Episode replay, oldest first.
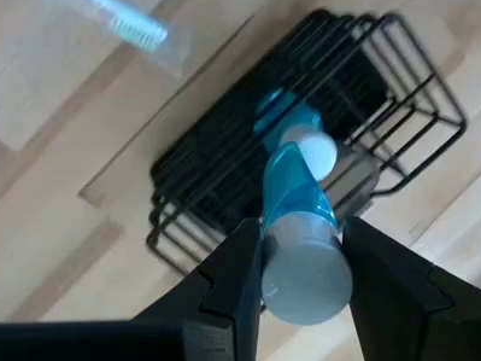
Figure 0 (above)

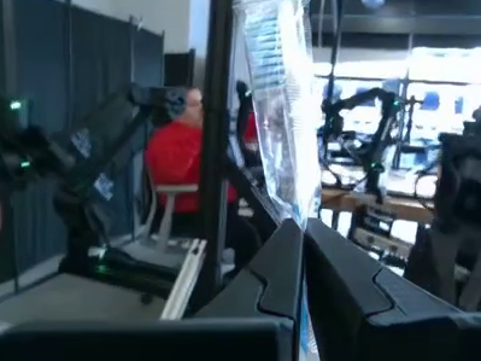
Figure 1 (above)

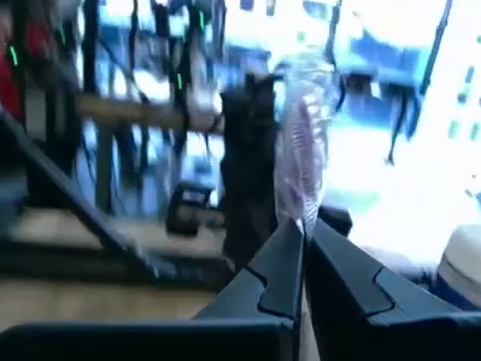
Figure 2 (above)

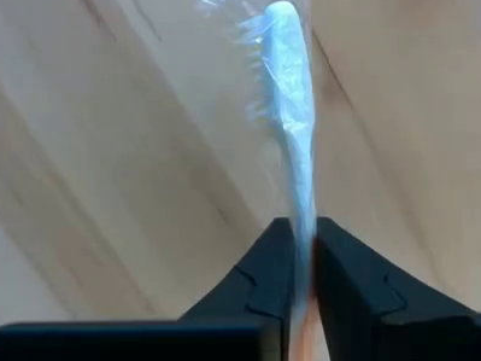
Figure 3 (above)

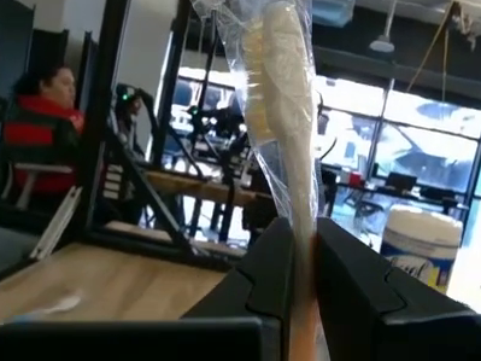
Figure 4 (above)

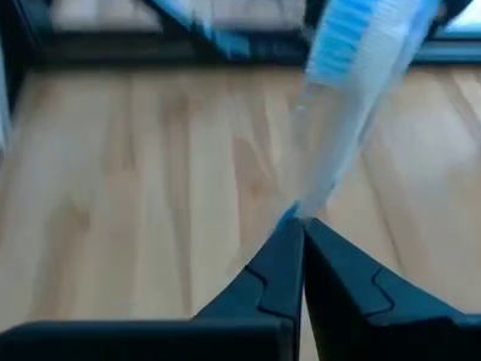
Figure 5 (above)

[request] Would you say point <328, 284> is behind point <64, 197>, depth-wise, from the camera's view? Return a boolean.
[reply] false
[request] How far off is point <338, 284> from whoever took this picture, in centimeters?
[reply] around 7.3 cm
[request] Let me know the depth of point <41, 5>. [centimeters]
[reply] around 44.3 cm
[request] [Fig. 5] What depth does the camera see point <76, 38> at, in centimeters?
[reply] around 46.8 cm
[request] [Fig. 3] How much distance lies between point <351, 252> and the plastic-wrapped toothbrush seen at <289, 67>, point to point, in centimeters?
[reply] around 6.1 cm
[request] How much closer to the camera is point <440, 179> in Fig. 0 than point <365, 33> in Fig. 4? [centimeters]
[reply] 385.3 cm
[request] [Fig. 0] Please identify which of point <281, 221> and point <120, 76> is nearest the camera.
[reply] point <281, 221>
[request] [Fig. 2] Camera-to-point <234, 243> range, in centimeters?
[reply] around 37.4 cm
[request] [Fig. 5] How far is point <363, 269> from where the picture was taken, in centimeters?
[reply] around 7.3 cm
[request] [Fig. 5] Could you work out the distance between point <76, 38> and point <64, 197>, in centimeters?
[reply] around 21.1 cm
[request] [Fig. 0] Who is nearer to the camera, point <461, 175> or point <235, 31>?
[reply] point <235, 31>
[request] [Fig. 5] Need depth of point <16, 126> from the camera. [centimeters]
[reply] around 40.8 cm
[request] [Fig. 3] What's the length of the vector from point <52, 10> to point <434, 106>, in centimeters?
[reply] around 12.2 cm
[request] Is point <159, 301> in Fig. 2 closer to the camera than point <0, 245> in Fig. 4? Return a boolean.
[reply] true
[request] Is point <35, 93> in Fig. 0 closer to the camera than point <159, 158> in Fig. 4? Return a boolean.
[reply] true
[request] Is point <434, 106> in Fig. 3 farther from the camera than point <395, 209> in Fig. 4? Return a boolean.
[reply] false
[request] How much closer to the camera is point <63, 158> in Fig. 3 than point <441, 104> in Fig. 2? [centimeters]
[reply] 382.1 cm
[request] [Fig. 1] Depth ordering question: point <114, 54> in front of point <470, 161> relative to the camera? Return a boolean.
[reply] false
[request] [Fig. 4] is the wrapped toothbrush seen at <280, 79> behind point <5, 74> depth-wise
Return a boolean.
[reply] false
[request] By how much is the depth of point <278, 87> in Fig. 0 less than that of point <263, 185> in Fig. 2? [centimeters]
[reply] 14.7 cm
